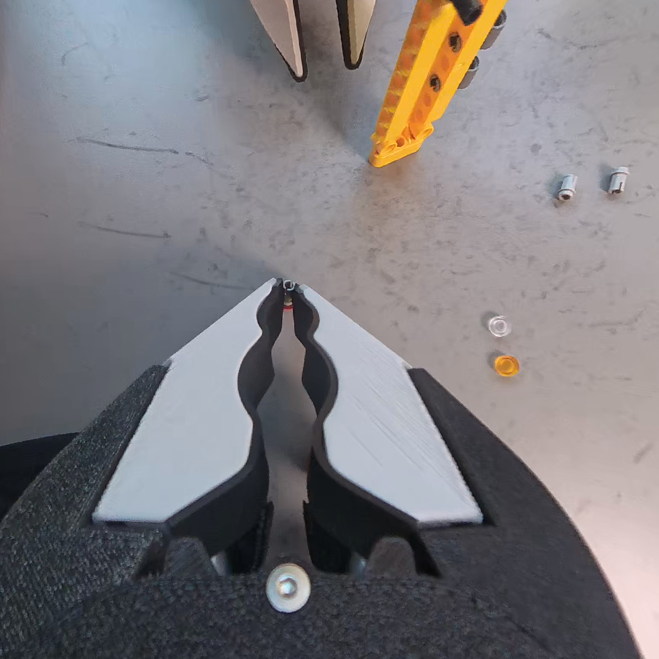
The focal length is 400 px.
Tell me the distance from the camera to the point at (409, 314). Answer in inches. Reply in plain English. Looks like 6.4 in.
Please report the distance between the lens and the point at (576, 392). Answer in inches. Reply in plain English. About 6.5 in.
Which one is closer up, the point at (480, 514) or the point at (341, 215)? Reply in plain English. The point at (480, 514), by the look of it.
Determine the distance from the point at (512, 239) to the point at (341, 215). Answer in inches. Reply in plain English. That's roughly 2.8 in.
Depth reading at the point at (614, 568) (inches)? Reply in plain English. Approximately 6.1 in.
How far away does the point at (353, 187) sit from the point where this was shot (inches)? Reply in plain English. I'd estimate 6.6 in.
Tell me the distance from the camera to the point at (512, 239). Answer in inches. Reply in plain English. Close to 6.8 in.
Estimate the distance that separates the point at (409, 314) and the point at (576, 392). Answer in inches. Reply in plain English. Close to 2.8 in.
